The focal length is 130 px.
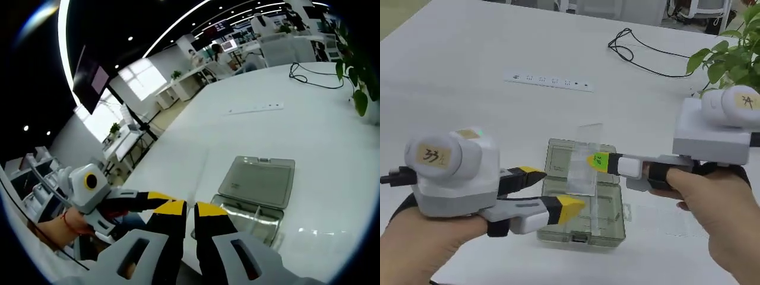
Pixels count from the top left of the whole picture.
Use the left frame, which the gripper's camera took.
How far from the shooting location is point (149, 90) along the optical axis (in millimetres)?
4753

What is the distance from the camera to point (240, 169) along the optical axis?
0.294m

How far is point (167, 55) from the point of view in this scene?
198.51 inches

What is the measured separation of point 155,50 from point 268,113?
6.397m

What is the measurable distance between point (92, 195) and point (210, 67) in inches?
84.69

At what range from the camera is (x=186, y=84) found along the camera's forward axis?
367.4cm

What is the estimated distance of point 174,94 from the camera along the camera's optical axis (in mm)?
4653

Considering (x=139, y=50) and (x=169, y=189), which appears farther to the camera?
(x=139, y=50)

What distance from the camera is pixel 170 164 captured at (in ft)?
1.781

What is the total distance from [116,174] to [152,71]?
448.1cm

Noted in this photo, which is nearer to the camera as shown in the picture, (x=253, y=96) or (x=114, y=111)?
(x=253, y=96)

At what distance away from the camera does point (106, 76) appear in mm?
527

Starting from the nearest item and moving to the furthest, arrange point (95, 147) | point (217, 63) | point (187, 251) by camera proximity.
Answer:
point (187, 251), point (217, 63), point (95, 147)

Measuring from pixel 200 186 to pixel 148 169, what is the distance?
1.196 ft

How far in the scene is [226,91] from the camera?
0.770 metres

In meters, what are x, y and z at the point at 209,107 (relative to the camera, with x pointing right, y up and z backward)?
(0.115, 0.228, -0.732)

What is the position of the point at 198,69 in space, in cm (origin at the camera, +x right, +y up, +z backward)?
(23.9, 205.2, -293.6)
